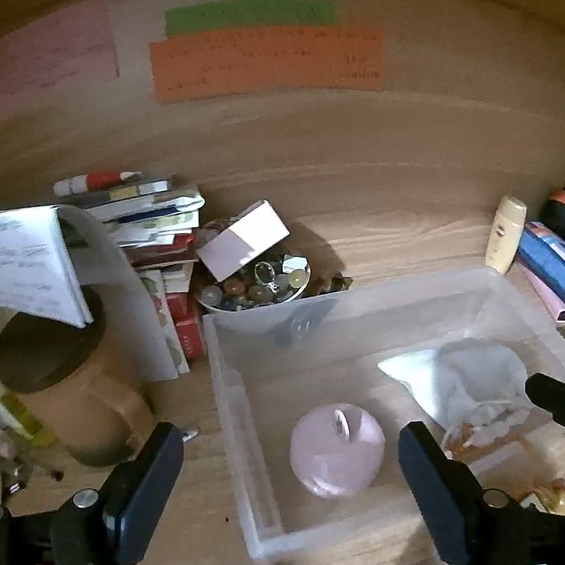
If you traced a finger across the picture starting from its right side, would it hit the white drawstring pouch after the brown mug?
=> no
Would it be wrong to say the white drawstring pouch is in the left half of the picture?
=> yes
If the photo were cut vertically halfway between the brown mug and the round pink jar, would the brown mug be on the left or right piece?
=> left
